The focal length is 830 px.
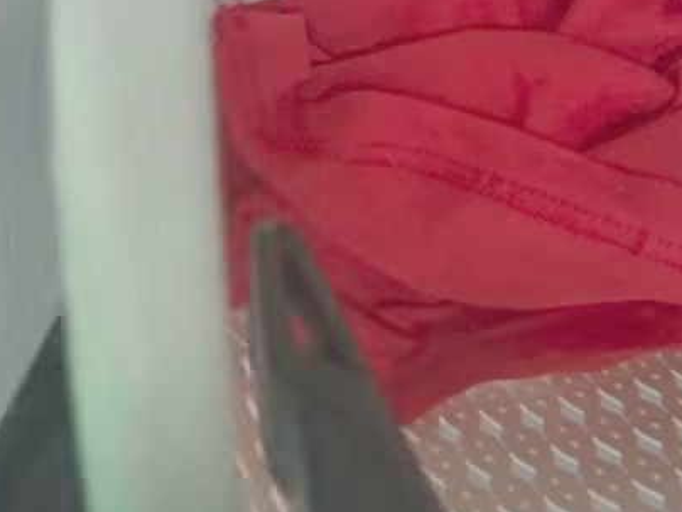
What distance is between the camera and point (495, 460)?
0.761ft

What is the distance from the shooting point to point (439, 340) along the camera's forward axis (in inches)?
8.98

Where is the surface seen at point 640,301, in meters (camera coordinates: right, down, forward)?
(0.075, 0.011, 0.224)

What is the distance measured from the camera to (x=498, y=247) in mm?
212

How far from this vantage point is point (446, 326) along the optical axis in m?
0.228

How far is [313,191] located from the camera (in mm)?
212

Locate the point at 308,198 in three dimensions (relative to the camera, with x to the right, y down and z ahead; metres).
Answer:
(-0.009, -0.015, 0.212)

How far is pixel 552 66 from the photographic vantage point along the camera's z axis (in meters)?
0.215

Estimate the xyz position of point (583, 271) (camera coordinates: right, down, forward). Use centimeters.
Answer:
(5.9, 0.3, 21.4)

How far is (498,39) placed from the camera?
0.709ft

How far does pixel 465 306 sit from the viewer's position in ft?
0.738

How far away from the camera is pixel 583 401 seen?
24.7cm

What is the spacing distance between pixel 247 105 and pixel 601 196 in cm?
8.9
